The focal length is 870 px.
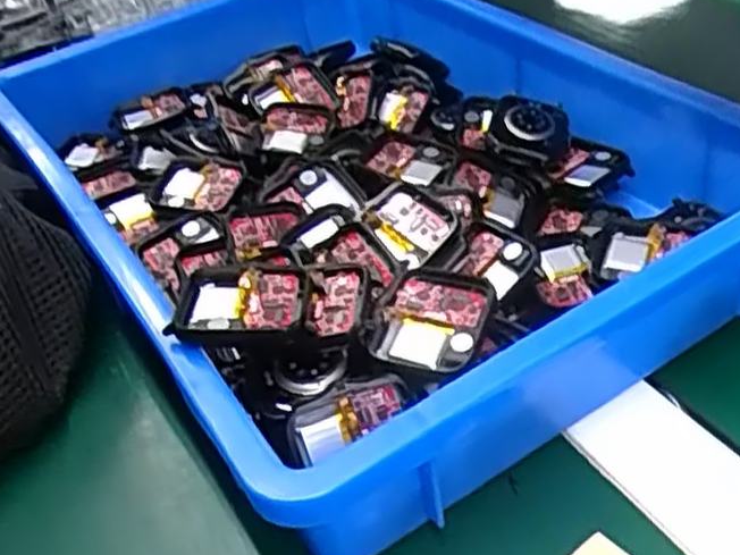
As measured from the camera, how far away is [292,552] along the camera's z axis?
295 mm

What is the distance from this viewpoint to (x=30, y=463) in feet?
1.138

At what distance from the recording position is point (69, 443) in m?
0.357

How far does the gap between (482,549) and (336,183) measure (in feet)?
0.628

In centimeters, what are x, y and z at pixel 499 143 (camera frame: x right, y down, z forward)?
(6.2, -6.4, 41.1)

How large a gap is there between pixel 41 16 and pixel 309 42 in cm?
15.9

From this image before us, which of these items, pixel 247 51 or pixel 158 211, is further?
pixel 247 51

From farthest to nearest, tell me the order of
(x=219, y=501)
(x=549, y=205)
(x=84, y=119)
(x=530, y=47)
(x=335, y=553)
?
(x=84, y=119)
(x=530, y=47)
(x=549, y=205)
(x=219, y=501)
(x=335, y=553)

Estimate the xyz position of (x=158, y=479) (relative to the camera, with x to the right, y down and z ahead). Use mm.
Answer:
(-80, 77, 336)

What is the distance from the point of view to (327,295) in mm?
306

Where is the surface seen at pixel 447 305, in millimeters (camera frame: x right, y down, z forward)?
(27, 10, 303)

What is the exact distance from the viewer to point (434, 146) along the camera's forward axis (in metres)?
0.432

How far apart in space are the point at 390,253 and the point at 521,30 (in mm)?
178

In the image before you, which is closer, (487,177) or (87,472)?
(87,472)

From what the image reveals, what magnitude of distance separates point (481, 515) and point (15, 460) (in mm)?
181

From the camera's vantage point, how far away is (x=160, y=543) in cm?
31.1

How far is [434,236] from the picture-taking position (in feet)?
1.138

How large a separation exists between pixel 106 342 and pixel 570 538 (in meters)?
0.213

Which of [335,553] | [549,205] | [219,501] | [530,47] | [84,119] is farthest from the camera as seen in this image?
[84,119]

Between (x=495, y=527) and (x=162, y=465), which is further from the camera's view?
(x=162, y=465)

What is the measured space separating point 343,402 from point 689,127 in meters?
0.210

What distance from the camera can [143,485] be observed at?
33.6cm

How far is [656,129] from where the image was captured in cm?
39.8
